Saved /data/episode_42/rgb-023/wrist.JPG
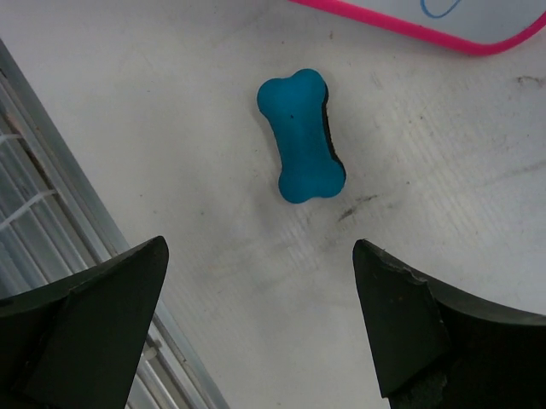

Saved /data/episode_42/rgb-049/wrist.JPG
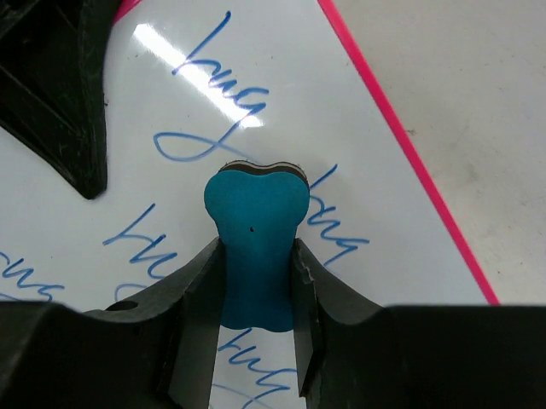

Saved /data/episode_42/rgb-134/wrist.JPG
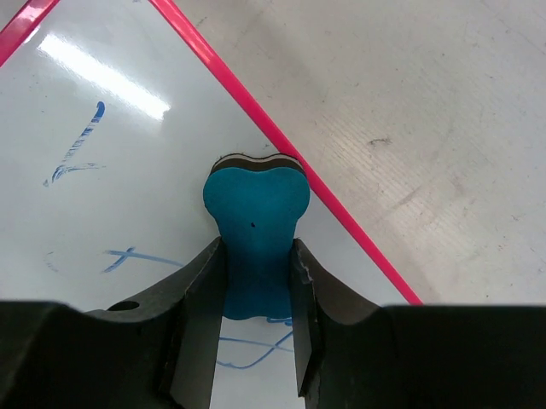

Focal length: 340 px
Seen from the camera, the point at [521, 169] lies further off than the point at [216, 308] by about 11 cm.
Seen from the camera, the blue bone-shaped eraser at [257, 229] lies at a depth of 13 cm.
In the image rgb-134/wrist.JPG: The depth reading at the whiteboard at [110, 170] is 14 cm.
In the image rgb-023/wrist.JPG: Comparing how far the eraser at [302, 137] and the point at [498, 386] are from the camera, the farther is the eraser at [302, 137].
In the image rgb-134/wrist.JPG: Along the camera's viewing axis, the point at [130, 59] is 12 cm out.
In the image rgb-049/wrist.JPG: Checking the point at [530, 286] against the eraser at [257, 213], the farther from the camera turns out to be the point at [530, 286].
